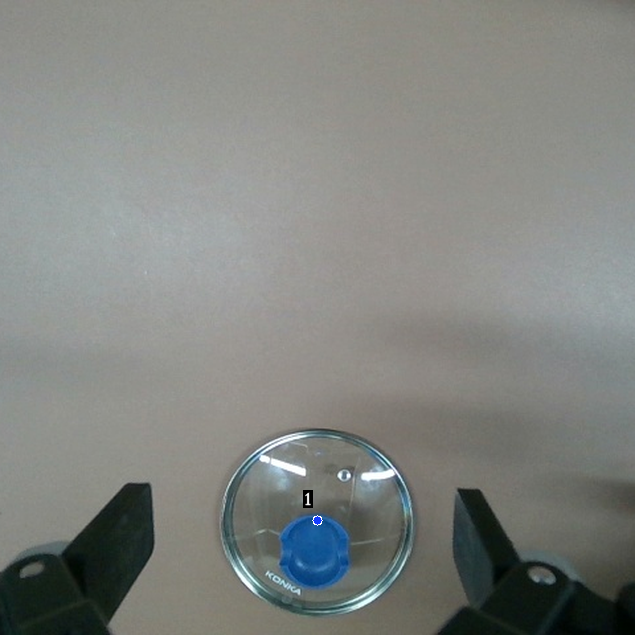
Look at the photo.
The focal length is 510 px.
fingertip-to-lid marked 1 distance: 264 mm
